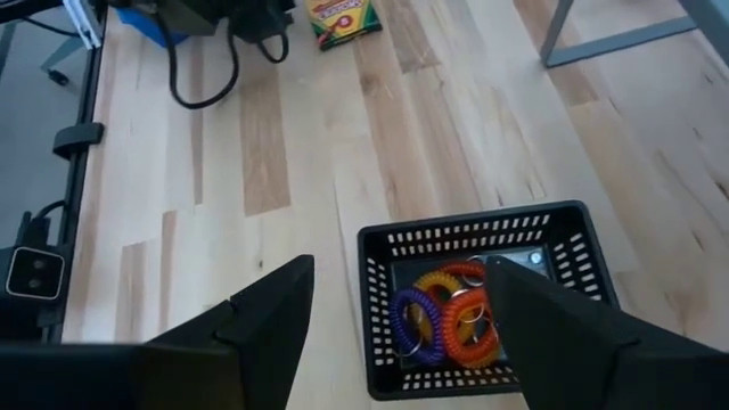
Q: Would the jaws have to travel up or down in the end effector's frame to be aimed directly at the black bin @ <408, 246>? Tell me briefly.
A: Move the gripper down.
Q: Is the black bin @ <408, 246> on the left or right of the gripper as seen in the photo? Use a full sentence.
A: Relative to my fingers, the black bin @ <408, 246> is on my right.
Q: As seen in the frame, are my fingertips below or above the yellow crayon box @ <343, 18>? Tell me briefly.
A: In the frame, the fingertips are below the yellow crayon box @ <343, 18>.
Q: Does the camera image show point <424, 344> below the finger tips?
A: Yes.
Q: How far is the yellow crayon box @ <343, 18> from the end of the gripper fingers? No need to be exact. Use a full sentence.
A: The separation between the fingertips and the yellow crayon box @ <343, 18> measures 38 centimetres.
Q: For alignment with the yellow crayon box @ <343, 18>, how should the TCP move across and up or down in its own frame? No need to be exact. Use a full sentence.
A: Move the gripper 4 centimetres to the left and 11 centimetres up.
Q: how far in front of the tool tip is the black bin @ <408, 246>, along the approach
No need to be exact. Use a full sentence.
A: The approach depth from the fingertips to the black bin @ <408, 246> is about 16 centimetres.
